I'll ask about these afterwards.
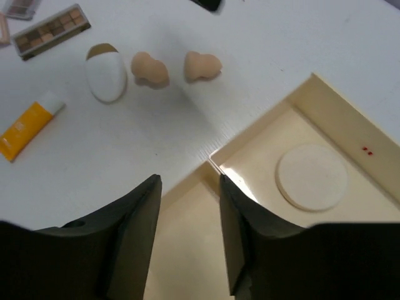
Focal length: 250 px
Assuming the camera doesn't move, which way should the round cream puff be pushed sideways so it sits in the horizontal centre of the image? left
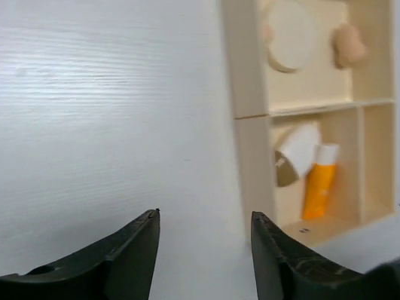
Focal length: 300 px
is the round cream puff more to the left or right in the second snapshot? right
